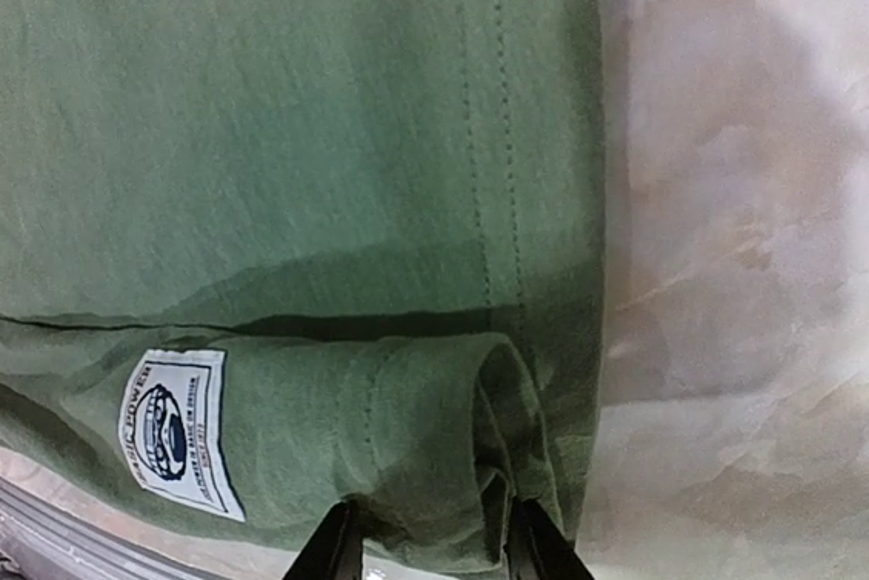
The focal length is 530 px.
Suppose you trimmed away the right half of the picture. Would most of the fabric at pixel (280, 126) remain?
yes
Which side of the fabric at pixel (280, 126) do I nudge, left or right, so it ends up closer to the middle of the image?
left
